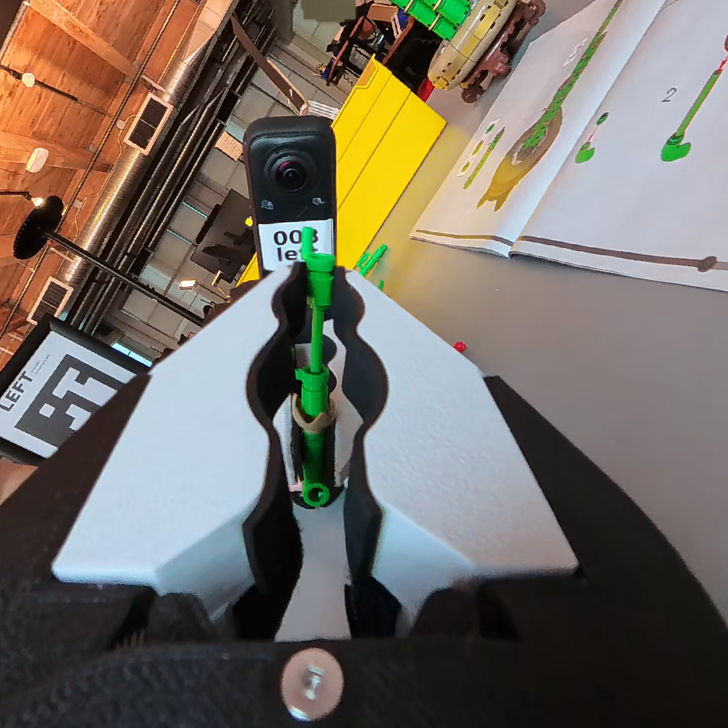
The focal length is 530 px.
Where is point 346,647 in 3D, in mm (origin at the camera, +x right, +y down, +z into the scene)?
(-2, 28, 56)

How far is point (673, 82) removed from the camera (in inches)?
7.46

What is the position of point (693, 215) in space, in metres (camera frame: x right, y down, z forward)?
(0.093, -0.044, 0.156)

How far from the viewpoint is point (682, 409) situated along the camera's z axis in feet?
0.43

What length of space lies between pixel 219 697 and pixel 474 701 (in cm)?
2.4

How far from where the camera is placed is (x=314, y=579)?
0.26 metres

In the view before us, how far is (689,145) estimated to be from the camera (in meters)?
0.17

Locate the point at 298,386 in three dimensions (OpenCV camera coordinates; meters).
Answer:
(-0.020, 0.005, 0.151)

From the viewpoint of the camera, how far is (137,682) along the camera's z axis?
0.05m

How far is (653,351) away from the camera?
0.480 feet

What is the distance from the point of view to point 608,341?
0.535ft

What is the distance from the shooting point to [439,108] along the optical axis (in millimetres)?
650

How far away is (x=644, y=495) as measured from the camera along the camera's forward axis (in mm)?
128
